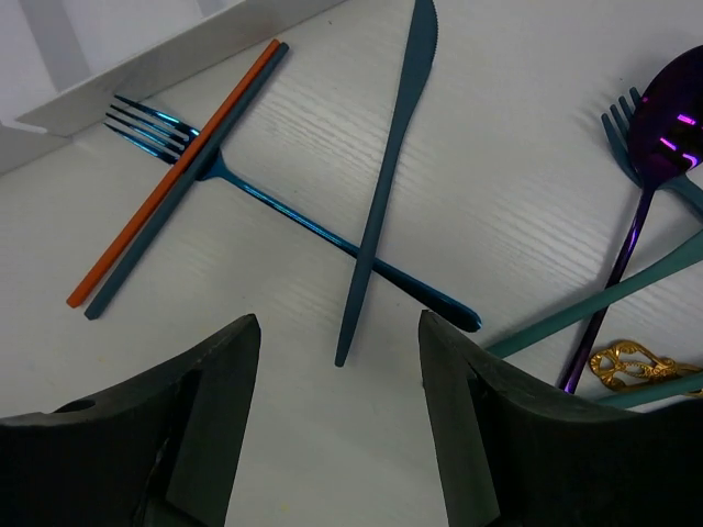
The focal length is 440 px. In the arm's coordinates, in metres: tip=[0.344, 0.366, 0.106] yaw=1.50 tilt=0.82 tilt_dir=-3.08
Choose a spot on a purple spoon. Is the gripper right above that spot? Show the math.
Purple spoon: at (665, 137)
Where the gripper would land: (365, 294)
Offset right in the image ≈ 0.127 m
Offset up in the image ≈ 0.068 m
Image right, in the arm's axes = (cos(yaw), sin(yaw)) = (cos(1.50), sin(1.50)) = (0.071, 0.997)
Image up, in the arm's axes = (-sin(yaw), cos(yaw)) = (-0.997, 0.071)
Move = offset right × image right + offset up × image up = 0.127 × (0.071, 0.997) + 0.068 × (-0.997, 0.071) = (-0.059, 0.131) m
New position = tip + move = (0.344, 0.366) + (-0.059, 0.131) = (0.285, 0.497) m
Length of the move = √((-0.059)² + 0.131²) = 0.144 m
Lined up (within 0.02 m)? 0.144 ≥ 0.02, so no
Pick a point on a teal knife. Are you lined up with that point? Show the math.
Teal knife: at (421, 48)
Where the gripper would land: (365, 294)
Offset right in the image ≈ 0.029 m
Offset up in the image ≈ 0.118 m
Image right, in the arm's axes = (cos(yaw), sin(yaw)) = (cos(1.50), sin(1.50)) = (0.071, 0.997)
Image up, in the arm's axes = (-sin(yaw), cos(yaw)) = (-0.997, 0.071)
Move = offset right × image right + offset up × image up = 0.029 × (0.071, 0.997) + 0.118 × (-0.997, 0.071) = (-0.116, 0.037) m
New position = tip + move = (0.344, 0.366) + (-0.116, 0.037) = (0.228, 0.403) m
Length of the move = √((-0.116)² + 0.037²) = 0.122 m
Lined up (within 0.02 m)? 0.122 ≥ 0.02, so no
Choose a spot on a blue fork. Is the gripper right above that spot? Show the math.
Blue fork: at (162, 134)
Where the gripper would land: (365, 294)
Offset right in the image ≈ -0.107 m
Offset up in the image ≈ 0.086 m
Image right, in the arm's axes = (cos(yaw), sin(yaw)) = (cos(1.50), sin(1.50)) = (0.071, 0.997)
Image up, in the arm's axes = (-sin(yaw), cos(yaw)) = (-0.997, 0.071)
Move = offset right × image right + offset up × image up = -0.107 × (0.071, 0.997) + 0.086 × (-0.997, 0.071) = (-0.093, -0.101) m
New position = tip + move = (0.344, 0.366) + (-0.093, -0.101) = (0.251, 0.265) m
Length of the move = √((-0.093)² + (-0.101)²) = 0.137 m
Lined up (within 0.02 m)? 0.137 ≥ 0.02, so no
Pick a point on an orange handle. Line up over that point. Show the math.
Orange handle: at (133, 227)
Where the gripper would land: (365, 294)
Offset right in the image ≈ -0.127 m
Offset up in the image ≈ 0.036 m
Image right, in the arm's axes = (cos(yaw), sin(yaw)) = (cos(1.50), sin(1.50)) = (0.071, 0.997)
Image up, in the arm's axes = (-sin(yaw), cos(yaw)) = (-0.997, 0.071)
Move = offset right × image right + offset up × image up = -0.127 × (0.071, 0.997) + 0.036 × (-0.997, 0.071) = (-0.045, -0.124) m
New position = tip + move = (0.344, 0.366) + (-0.045, -0.124) = (0.299, 0.242) m
Length of the move = √((-0.045)² + (-0.124)²) = 0.132 m
Lined up before the move (within 0.02 m)? 0.132 ≥ 0.02, so no
